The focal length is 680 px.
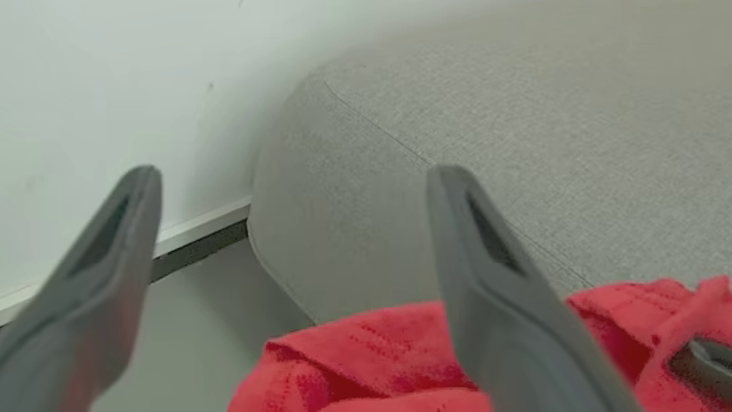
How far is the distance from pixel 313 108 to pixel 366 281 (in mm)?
158

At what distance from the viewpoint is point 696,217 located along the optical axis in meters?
0.511

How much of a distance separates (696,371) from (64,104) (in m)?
0.502

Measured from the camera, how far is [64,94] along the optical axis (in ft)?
1.745

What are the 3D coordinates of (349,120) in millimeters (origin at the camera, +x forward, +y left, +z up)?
(574, 14, 73)

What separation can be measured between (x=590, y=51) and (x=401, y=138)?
0.238 m

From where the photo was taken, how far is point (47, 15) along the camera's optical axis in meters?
0.479

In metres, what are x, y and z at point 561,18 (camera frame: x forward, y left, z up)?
(0.734, -0.211, 0.203)

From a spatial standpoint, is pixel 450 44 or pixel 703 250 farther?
pixel 450 44

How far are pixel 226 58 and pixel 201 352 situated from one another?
304 millimetres

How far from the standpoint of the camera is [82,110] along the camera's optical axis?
55.5 centimetres

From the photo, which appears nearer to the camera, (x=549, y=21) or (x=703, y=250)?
(x=703, y=250)

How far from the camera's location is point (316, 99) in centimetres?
59.9

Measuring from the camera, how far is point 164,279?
0.761m

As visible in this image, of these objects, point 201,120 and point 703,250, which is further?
point 201,120

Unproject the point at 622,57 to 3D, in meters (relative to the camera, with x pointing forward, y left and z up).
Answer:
(0.664, -0.245, 0.144)

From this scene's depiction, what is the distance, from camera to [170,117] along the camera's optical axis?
0.638 meters

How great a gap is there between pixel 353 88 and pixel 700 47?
0.381m

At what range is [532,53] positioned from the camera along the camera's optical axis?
0.649 m

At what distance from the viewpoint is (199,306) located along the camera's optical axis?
74.6 centimetres

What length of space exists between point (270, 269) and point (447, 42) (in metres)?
0.283
